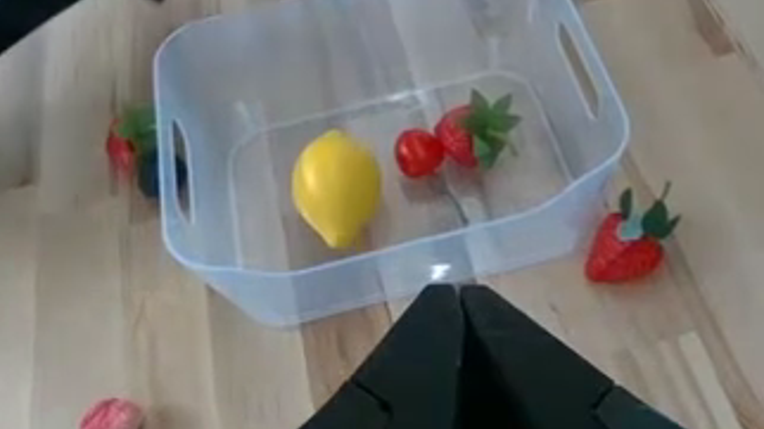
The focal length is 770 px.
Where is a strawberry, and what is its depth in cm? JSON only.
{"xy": [627, 240], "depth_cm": 34.7}
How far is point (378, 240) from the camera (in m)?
0.384
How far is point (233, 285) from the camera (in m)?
0.330
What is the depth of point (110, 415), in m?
0.331
